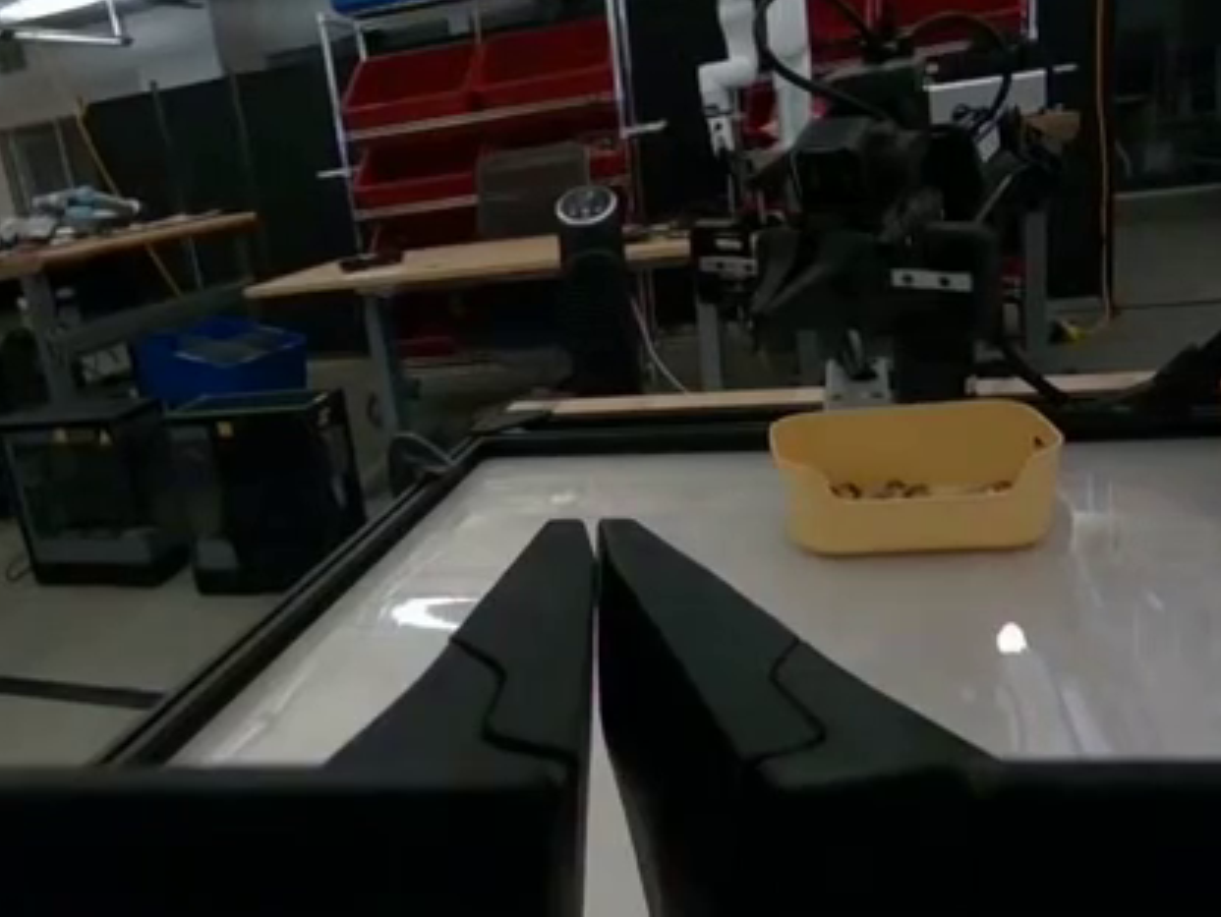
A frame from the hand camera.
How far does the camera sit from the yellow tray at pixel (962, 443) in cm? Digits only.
58.9

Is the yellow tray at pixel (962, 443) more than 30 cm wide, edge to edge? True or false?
False

